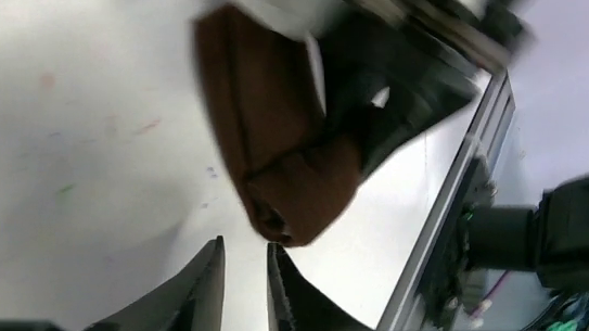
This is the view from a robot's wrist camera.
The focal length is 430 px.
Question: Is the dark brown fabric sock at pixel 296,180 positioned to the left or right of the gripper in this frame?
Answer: The answer is right.

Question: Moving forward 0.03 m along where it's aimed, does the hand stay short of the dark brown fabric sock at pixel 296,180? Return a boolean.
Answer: true

